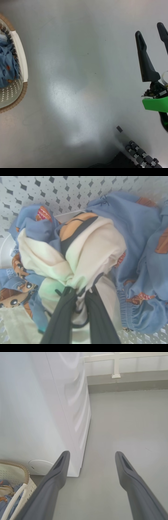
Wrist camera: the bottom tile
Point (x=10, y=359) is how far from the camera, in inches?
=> 7.1 inches.
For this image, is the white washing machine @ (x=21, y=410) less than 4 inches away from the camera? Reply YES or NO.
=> NO.
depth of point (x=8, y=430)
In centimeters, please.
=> 28.8 centimeters.
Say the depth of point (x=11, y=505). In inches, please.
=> 9.8 inches.
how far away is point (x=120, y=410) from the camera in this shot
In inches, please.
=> 29.8 inches.
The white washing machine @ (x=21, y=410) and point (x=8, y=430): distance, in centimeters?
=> 8.3 centimeters.
